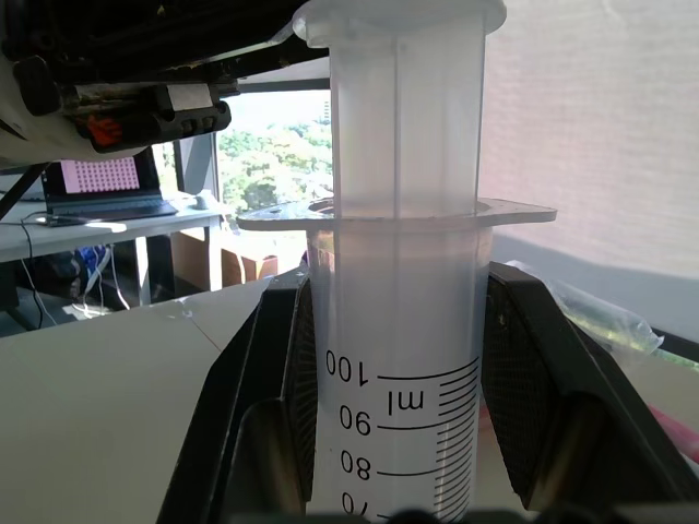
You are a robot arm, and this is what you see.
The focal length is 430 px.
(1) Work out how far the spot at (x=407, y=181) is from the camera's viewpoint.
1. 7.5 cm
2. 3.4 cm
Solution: 1. 7.5 cm
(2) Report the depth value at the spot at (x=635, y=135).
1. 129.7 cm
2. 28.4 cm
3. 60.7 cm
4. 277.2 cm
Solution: 3. 60.7 cm
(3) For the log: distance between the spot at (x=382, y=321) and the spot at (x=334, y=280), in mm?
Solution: 12 mm
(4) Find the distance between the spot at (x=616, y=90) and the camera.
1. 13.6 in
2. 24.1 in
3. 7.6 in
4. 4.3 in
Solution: 2. 24.1 in
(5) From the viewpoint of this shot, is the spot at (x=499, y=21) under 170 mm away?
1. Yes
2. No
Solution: 1. Yes
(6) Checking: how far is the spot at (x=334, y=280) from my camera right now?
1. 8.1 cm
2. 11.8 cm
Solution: 1. 8.1 cm
